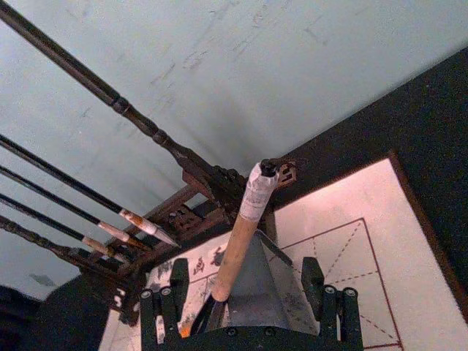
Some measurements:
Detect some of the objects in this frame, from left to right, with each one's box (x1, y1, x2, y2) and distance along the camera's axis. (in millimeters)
1. dark wooden brush rack: [0, 1, 296, 325], 362 mm
2. wooden stick: [211, 164, 278, 302], 152 mm

